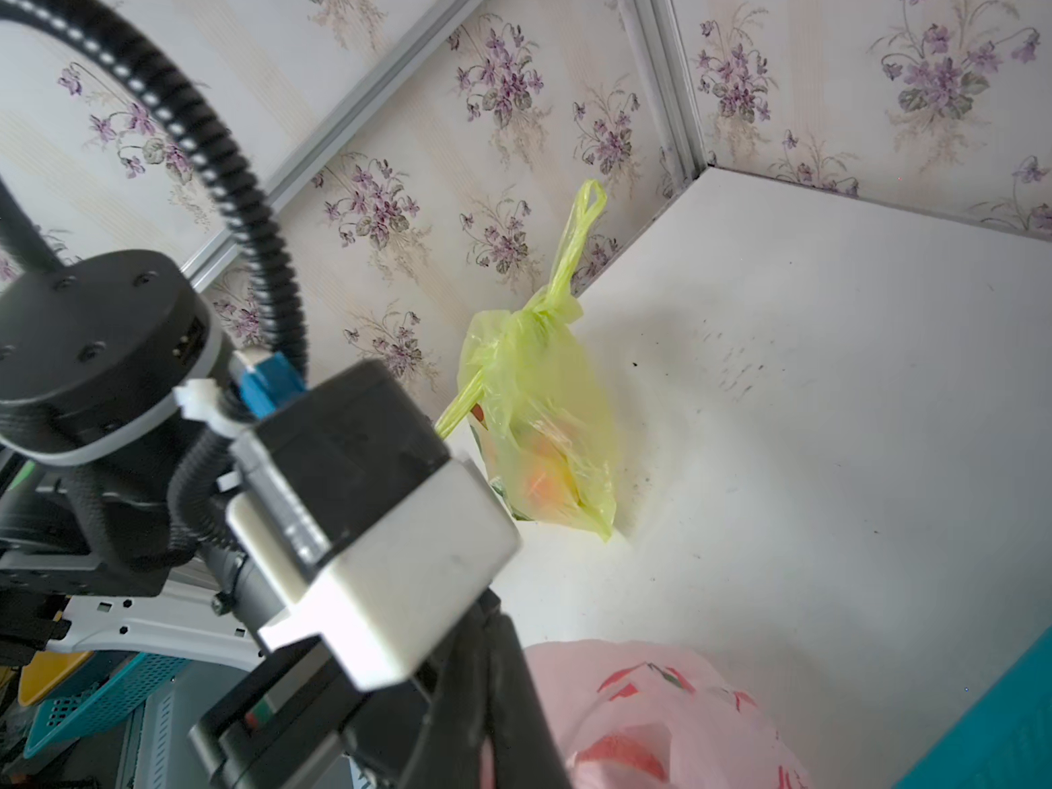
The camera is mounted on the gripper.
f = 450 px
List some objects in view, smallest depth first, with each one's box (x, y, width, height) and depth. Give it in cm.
1. turquoise plastic basket: [24, 653, 166, 105]; 70.9 cm
2. yellow plastic object: [18, 651, 76, 55]; 71.5 cm

